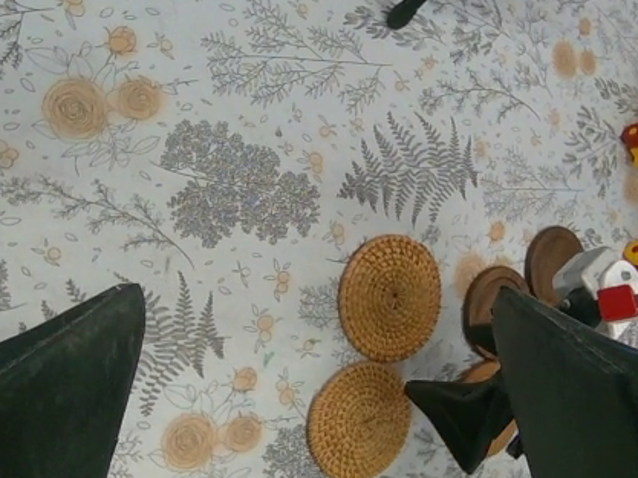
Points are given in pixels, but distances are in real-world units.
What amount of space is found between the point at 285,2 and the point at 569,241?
0.382 m

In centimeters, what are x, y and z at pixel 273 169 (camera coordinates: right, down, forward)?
(-3.4, -5.3, 45.4)

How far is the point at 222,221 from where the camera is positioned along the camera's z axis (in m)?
0.434

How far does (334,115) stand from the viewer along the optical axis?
48.2 cm

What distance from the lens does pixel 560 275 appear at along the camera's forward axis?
366mm

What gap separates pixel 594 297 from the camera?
34.4cm

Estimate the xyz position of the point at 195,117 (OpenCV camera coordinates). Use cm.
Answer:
(-8.7, -8.6, 42.2)

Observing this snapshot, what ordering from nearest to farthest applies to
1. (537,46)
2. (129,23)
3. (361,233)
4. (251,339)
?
1. (129,23)
2. (251,339)
3. (361,233)
4. (537,46)

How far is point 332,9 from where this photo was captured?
0.480 metres

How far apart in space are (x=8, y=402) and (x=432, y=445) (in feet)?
1.650

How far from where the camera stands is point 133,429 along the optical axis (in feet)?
1.326

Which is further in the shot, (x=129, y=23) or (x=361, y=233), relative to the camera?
(x=361, y=233)

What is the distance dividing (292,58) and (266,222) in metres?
0.129

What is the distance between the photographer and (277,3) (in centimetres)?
45.5

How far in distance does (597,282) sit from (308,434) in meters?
0.245

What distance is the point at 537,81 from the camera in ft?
1.995

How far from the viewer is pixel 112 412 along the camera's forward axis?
0.130 m

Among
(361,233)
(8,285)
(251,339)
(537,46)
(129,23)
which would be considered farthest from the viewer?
(537,46)

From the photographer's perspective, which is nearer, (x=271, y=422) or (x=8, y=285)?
(x=8, y=285)

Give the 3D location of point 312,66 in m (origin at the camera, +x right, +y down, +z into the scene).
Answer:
(-0.005, -0.136, 0.471)

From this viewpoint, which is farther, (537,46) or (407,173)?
(537,46)

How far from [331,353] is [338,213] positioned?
0.112m

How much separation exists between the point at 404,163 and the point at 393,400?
203mm
